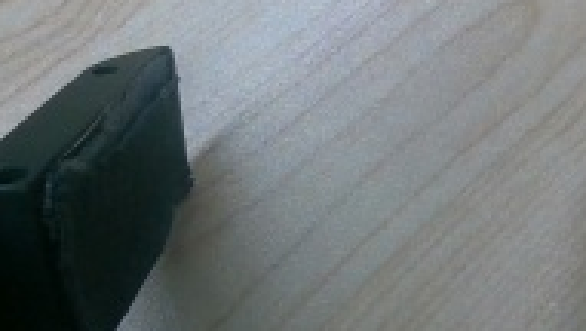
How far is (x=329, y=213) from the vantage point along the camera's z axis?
101mm

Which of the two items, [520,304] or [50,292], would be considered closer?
[50,292]

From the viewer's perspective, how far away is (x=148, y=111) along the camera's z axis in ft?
0.28

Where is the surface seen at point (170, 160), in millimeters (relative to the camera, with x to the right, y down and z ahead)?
(-16, -1, 92)

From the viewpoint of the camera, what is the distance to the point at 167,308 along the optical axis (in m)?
0.10

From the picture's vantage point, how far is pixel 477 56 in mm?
106

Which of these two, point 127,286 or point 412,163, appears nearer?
point 127,286

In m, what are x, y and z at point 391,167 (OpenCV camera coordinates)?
(0.015, 0.000, 0.102)

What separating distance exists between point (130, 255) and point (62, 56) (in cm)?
4.9

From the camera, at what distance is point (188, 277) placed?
0.331ft

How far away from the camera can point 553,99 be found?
102 mm

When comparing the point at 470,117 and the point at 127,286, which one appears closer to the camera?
the point at 127,286

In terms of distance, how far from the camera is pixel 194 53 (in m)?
0.11

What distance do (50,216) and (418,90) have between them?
0.06m

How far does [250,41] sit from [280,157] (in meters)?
0.02

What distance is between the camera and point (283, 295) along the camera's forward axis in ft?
0.32

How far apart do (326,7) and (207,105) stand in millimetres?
26

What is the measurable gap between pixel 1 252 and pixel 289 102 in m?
0.05

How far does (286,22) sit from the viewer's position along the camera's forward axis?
0.11 m

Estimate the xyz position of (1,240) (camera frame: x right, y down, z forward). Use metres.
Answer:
(-0.027, 0.007, 0.067)

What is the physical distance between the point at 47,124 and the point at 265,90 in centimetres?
4.0
